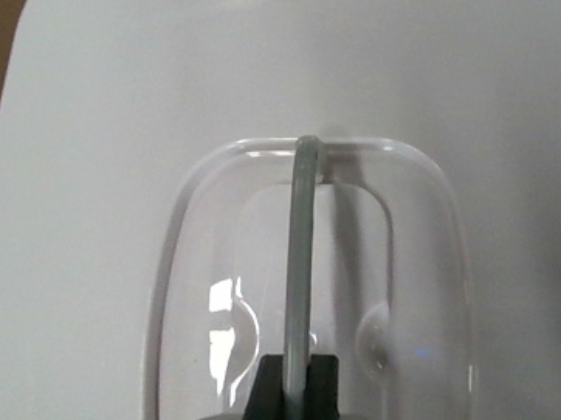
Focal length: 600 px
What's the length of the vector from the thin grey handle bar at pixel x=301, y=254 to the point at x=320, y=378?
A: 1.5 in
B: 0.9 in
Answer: A
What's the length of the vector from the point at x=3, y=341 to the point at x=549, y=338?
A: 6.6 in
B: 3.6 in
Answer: A
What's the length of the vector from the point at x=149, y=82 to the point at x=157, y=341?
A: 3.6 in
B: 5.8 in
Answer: A
